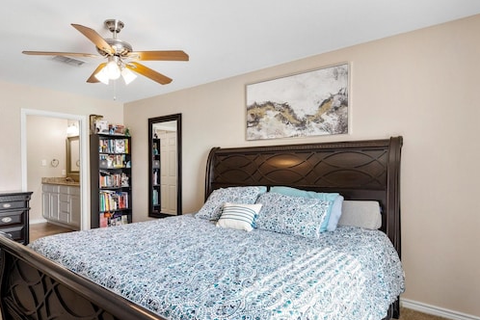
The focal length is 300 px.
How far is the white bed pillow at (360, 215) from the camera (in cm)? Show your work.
Edge pixels: (338, 221), (381, 221)
Actual size ≈ 37.8 cm
Apparent size = 381 - 338 = 43 px
Depth = focal length * actual size / apparent size = 300 * 37.8 / 43 = 263.7 cm
